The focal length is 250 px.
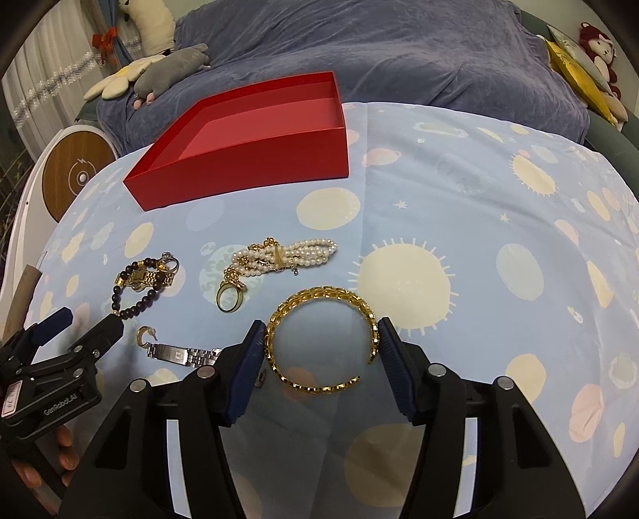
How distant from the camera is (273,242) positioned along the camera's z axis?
6.89 inches

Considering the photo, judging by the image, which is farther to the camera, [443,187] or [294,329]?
[443,187]

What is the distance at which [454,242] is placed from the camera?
0.156m

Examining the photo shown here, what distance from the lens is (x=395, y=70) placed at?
1.851 ft

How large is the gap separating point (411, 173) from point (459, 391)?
0.618 ft

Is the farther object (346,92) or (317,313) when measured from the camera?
(346,92)

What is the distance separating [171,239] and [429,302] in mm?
216

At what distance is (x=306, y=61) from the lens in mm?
611

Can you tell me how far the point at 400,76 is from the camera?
570 mm

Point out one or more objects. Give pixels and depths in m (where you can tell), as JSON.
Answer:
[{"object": "gold ring", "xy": [229, 300]}, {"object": "pearl bracelet", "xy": [296, 254]}, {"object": "silver watch", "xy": [180, 353], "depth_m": 0.130}, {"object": "small gold earring", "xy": [143, 335], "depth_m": 0.143}, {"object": "blue-covered couch", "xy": [399, 52]}, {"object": "open gold bangle", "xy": [320, 292]}]

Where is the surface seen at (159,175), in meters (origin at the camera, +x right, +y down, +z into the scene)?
(-0.157, -0.082, 0.194)

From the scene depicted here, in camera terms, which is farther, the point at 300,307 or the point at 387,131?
the point at 387,131

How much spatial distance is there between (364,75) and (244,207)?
67.8cm

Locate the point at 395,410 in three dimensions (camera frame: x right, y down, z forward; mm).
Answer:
(38, 76, 103)

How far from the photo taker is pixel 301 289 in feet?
0.500

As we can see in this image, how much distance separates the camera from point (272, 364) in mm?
119

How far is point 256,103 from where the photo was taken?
344mm

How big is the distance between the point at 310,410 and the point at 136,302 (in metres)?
0.164
